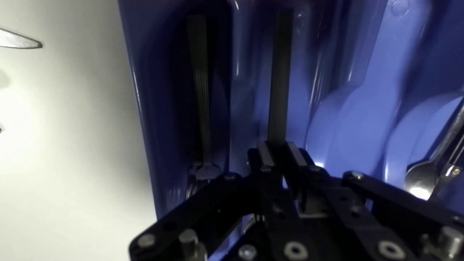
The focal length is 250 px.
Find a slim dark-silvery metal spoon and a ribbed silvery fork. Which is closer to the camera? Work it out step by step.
Slim dark-silvery metal spoon: pixel (282, 78), depth ≈ 15.3 cm
Ribbed silvery fork: pixel (202, 98), depth ≈ 20.6 cm
Comparison: 15.3 < 20.6
Closer to the camera: slim dark-silvery metal spoon
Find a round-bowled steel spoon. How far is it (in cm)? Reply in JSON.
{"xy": [423, 175], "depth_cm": 23.0}
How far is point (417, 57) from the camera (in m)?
0.190
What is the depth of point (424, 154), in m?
0.226
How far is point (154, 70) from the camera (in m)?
0.173
